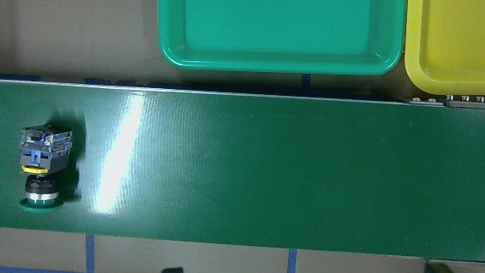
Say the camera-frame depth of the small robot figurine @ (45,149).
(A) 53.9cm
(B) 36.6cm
B
